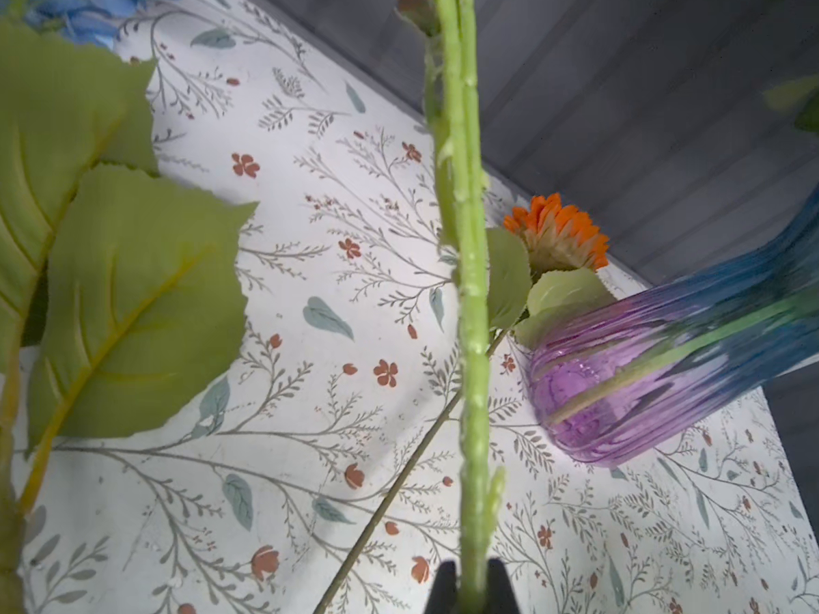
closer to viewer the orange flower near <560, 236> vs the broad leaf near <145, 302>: broad leaf
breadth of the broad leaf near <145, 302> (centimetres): 8
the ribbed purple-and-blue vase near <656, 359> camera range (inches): 11
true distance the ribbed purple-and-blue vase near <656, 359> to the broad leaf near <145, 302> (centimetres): 27
